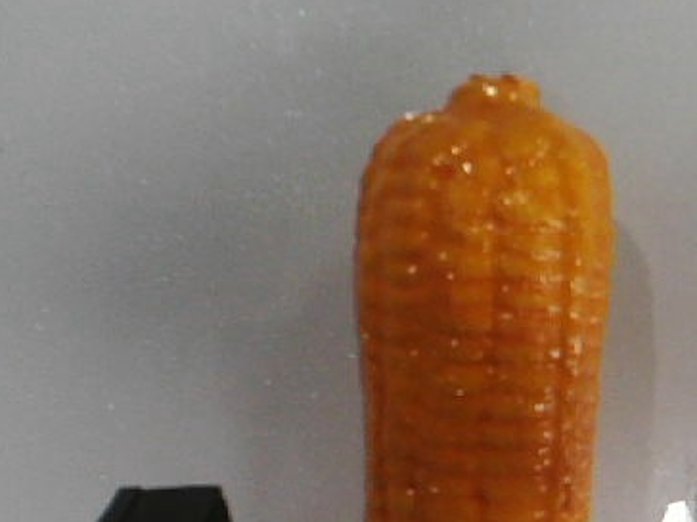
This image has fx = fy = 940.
Question: For this image, determine the depth of the surface at (383, 90).
Answer: 194 millimeters.

Question: distance camera the surface at (621, 129)
Answer: 183 millimeters.

Question: What's the range from the camera to the surface at (96, 56)?
Answer: 207 millimeters.

